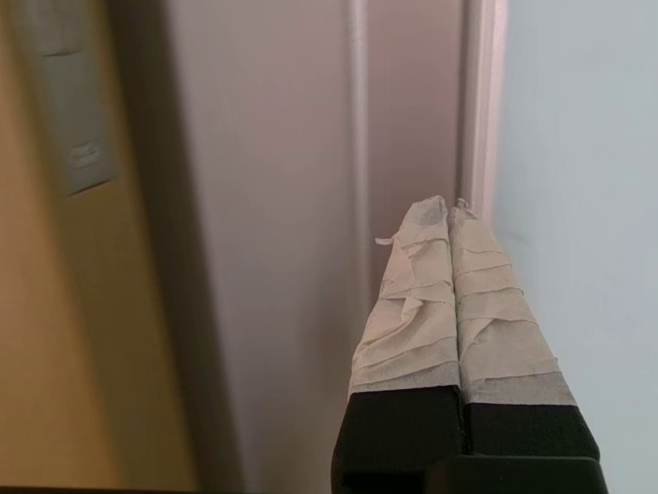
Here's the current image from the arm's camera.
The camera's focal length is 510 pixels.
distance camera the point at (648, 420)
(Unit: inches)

12.0 inches

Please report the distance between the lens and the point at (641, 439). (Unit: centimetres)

31.3 centimetres

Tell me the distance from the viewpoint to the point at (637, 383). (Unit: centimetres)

29.6 centimetres

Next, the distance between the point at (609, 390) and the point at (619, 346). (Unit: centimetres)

3.5 centimetres

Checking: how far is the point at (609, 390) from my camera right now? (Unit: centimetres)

30.3 centimetres

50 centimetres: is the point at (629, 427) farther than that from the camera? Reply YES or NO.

NO

